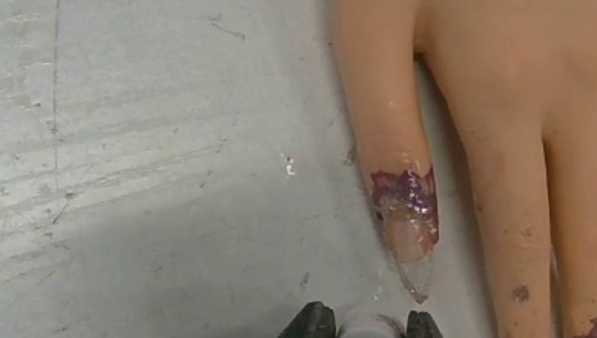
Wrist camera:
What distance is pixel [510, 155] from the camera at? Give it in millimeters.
155 millimeters
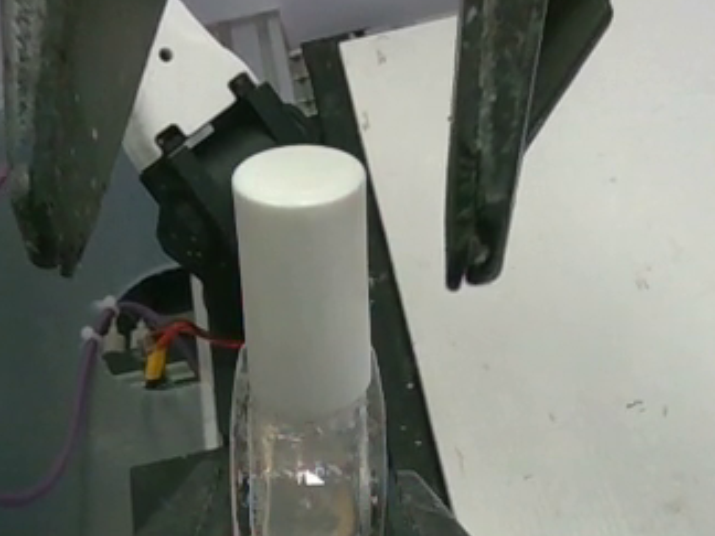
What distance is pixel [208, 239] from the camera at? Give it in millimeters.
480 millimeters
